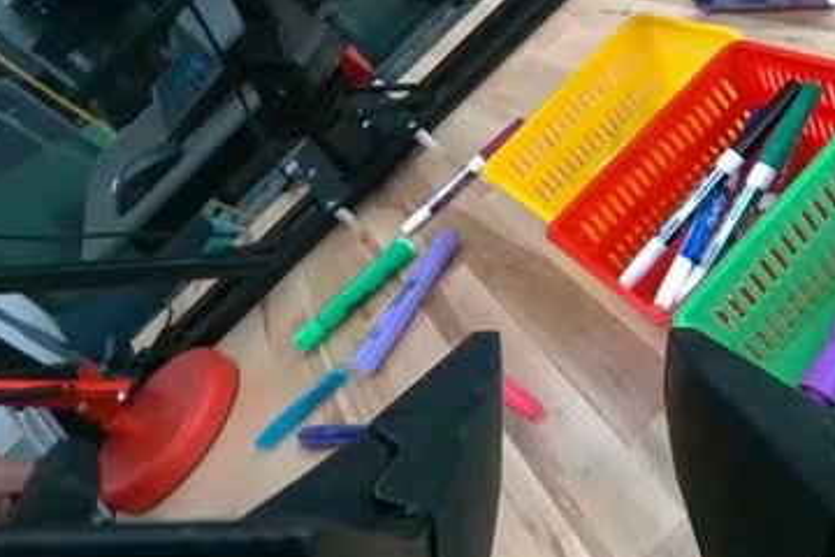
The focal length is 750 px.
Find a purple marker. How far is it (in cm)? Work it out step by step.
Pixel: (404, 307)
Edges: (360, 371), (454, 230)
Apparent size = sqrt((454 - 360)^2 + (371 - 230)^2) = 169 px
Actual size ≈ 12.4 cm
Depth = focal length * actual size / apparent size = 750 * 12.4 / 169 = 55.0 cm
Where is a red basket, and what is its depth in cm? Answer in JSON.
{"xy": [606, 226], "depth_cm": 41.6}
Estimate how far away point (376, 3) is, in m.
3.896
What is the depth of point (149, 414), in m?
0.647
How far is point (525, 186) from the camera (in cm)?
50.9
